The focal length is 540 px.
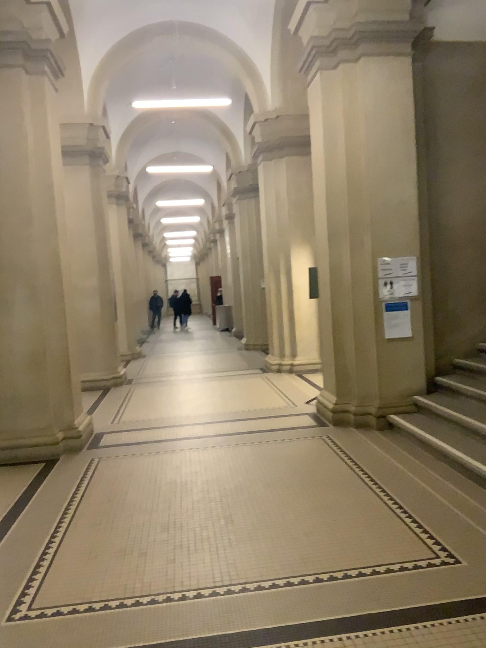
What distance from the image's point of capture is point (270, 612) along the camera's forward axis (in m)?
2.63

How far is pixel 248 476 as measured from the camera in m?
4.55

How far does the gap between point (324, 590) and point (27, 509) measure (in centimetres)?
241

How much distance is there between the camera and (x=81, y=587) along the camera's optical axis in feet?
9.69

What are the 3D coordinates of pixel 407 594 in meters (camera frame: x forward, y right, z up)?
(2.70, 0.83, -1.39)

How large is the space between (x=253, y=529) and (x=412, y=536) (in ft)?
3.27

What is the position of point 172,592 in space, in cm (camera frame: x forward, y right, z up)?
(285, -37, -145)

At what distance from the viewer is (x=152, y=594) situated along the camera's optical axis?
284cm

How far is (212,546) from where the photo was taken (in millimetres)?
3324

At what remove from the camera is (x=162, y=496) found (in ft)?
13.8

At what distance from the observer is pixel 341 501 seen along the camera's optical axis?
3902mm

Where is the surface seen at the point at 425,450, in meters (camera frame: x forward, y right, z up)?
(4.80, 1.63, -1.19)

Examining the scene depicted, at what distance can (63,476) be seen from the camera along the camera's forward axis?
4785mm

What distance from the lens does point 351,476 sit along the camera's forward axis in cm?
440
